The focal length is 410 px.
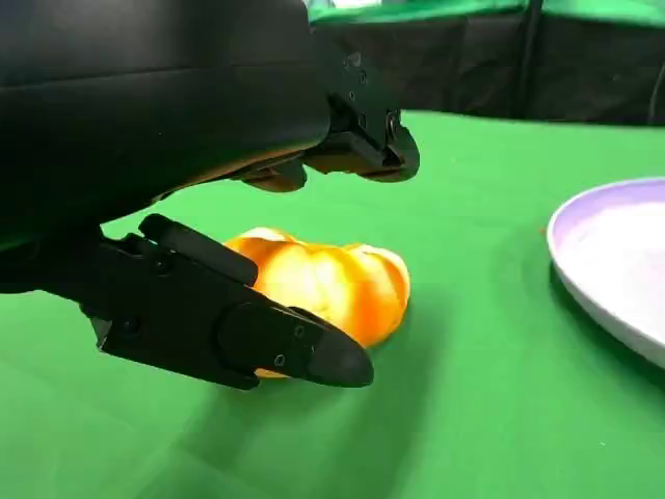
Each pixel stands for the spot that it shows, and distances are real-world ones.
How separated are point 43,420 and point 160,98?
17.5 cm

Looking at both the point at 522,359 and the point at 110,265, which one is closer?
the point at 110,265

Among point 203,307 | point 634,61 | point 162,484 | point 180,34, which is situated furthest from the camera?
point 634,61

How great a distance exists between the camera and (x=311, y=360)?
104mm

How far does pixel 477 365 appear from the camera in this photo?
0.583ft

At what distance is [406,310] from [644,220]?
0.17 m

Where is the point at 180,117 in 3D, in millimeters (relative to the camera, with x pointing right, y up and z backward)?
(-25, 21, -64)

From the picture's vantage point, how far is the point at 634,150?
1.190 ft

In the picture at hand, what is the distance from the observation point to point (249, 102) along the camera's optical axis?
0.238ft

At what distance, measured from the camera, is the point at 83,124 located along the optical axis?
56 millimetres

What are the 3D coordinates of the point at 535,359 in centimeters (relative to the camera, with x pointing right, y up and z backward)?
(8.6, -4.7, -17.8)

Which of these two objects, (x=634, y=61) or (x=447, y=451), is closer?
(x=447, y=451)

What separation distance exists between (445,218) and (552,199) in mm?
85

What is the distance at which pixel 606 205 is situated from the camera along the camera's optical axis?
26.3 cm

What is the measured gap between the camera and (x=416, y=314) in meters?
0.21

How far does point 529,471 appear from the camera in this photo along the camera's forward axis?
13.8cm

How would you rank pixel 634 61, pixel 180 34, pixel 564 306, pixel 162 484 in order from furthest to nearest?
1. pixel 634 61
2. pixel 564 306
3. pixel 162 484
4. pixel 180 34

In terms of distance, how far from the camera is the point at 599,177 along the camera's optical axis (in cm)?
32.4

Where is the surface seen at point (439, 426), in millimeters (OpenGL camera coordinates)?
(38, -67, -154)

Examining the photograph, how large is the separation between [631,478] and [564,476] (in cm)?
2.1

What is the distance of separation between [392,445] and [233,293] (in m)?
0.10

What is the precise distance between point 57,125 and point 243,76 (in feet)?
0.10

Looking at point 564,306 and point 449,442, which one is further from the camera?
point 564,306
